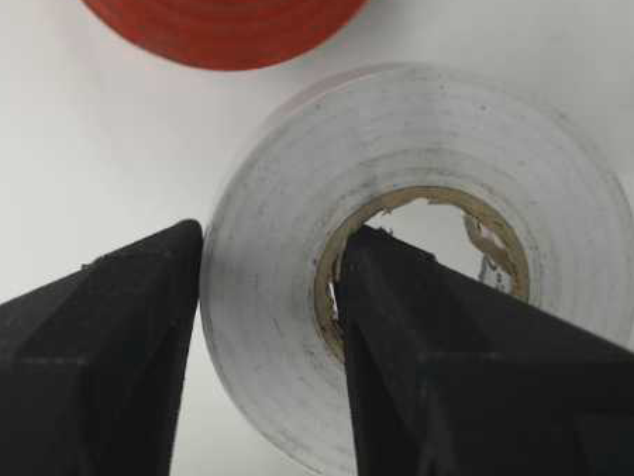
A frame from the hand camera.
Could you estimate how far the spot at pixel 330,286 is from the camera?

Approximately 14.6 cm

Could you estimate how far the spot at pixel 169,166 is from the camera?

Approximately 20.8 cm

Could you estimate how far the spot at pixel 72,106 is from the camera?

Approximately 20.1 cm

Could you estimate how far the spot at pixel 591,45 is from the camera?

Approximately 22.4 cm

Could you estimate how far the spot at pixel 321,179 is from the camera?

Approximately 14.1 cm

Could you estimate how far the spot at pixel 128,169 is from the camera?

Approximately 20.7 cm

